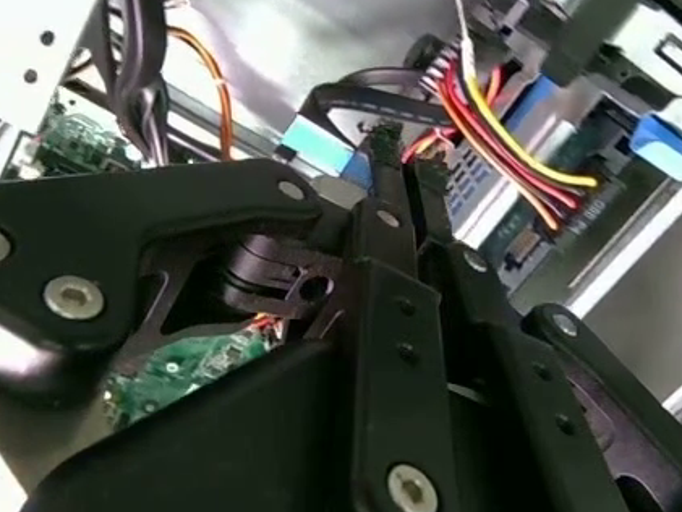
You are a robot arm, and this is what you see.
Input: Order the spot at pixel column 51, row 342 and the spot at pixel column 271, row 294 by distance to the camera: which is closest?
Output: The spot at pixel column 51, row 342.
Input: Estimate depth: the spot at pixel column 248, row 290.
Output: Approx. 0.111 meters.
Input: how far away is the spot at pixel column 36, row 44 from the spot at pixel column 248, row 290
Output: Approx. 0.079 meters.
Input: Depth of the spot at pixel column 655, row 428 from the viewer?
Output: Approx. 0.102 meters.
Input: How far apart are the spot at pixel column 271, row 294 and the spot at pixel column 655, row 428 in real space, point to point?
Output: Approx. 0.066 meters.
Input: Report the depth difference of the spot at pixel column 36, row 44 with respect to the spot at pixel column 185, row 255.
Output: Approx. 0.043 meters.
